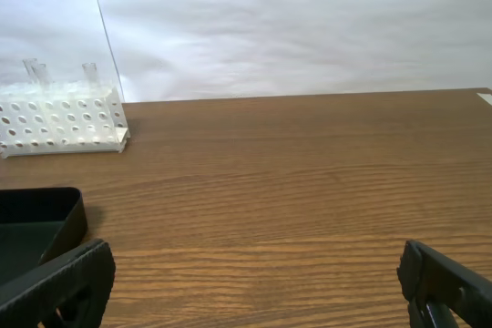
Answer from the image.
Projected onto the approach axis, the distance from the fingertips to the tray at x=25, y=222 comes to 0.182 meters.
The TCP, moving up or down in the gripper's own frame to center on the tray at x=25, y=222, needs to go 0.137 meters down.
